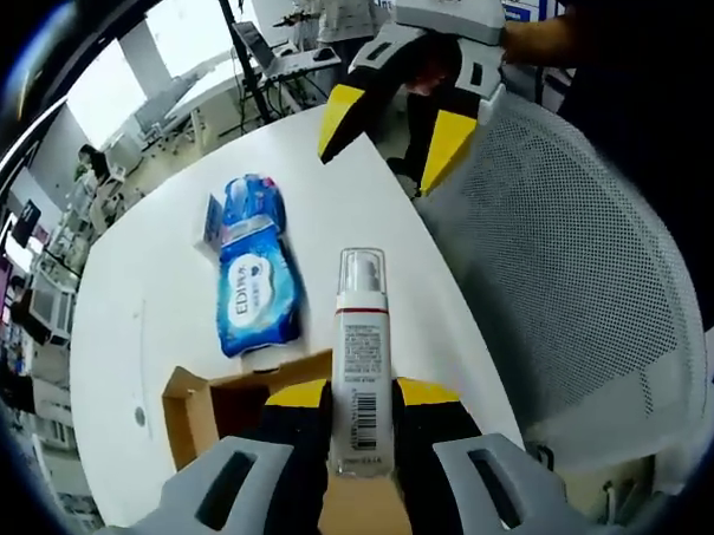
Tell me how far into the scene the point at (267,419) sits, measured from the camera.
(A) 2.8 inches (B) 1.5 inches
(A) 2.8 inches
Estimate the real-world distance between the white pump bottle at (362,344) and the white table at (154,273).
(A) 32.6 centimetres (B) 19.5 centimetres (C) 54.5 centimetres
(C) 54.5 centimetres
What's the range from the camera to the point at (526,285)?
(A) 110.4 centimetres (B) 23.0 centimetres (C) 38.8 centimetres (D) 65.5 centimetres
(B) 23.0 centimetres
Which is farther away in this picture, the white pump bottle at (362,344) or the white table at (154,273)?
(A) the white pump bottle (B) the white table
(B) the white table
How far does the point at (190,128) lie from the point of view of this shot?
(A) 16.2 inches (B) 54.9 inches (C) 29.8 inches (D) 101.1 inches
(D) 101.1 inches
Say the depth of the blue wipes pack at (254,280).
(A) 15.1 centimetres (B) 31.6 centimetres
(B) 31.6 centimetres
